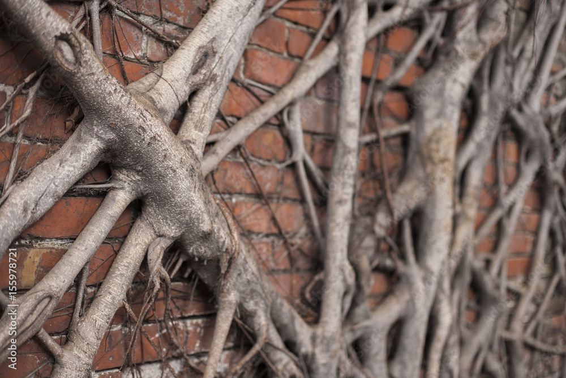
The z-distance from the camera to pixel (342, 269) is 1137 mm.
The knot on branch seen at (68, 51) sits 763 mm from the camera.
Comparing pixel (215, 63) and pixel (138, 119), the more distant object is pixel (215, 63).
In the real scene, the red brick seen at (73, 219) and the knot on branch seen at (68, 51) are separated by 278 mm, point to point.
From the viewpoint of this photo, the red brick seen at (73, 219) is 874 mm away.
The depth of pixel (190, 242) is 939 mm.
